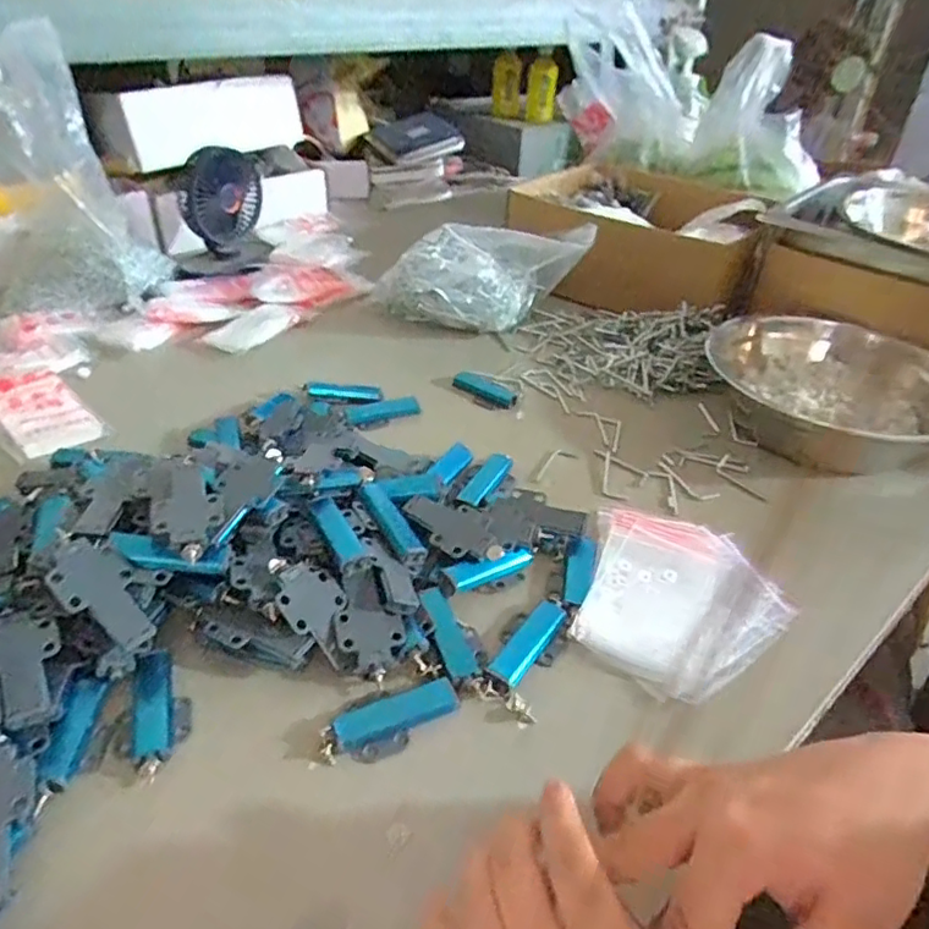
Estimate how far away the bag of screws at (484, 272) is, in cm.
84.5
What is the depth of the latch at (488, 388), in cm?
73.0
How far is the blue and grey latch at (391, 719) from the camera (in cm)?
41.1
